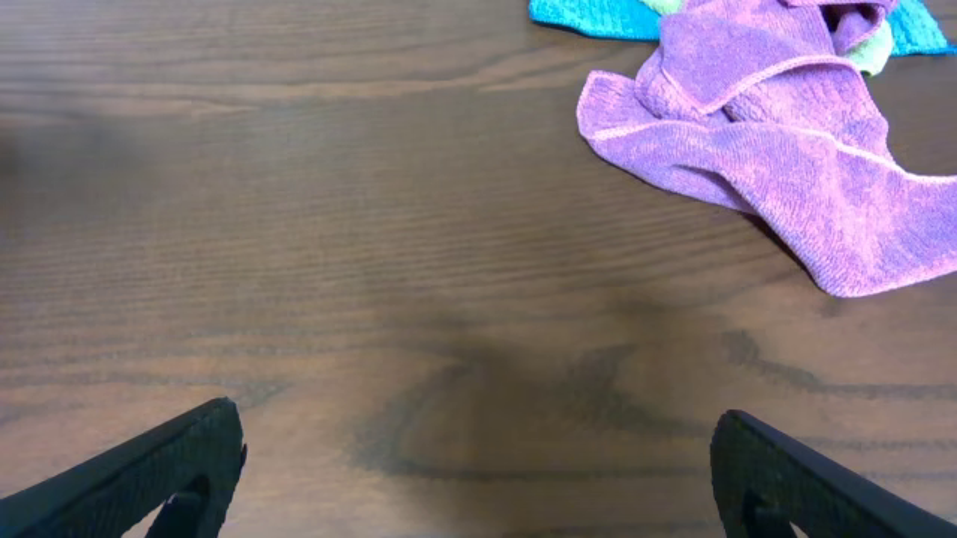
Q: Where's the blue cloth @ (619, 21) relative to you, gripper frame, all three ways? [mm]
A: 102 mm right, 88 mm up and 315 mm forward
Q: Where's the purple cloth @ (745, 127) relative to you, gripper frame, all three ways? [mm]
A: 134 mm right, 35 mm up and 176 mm forward
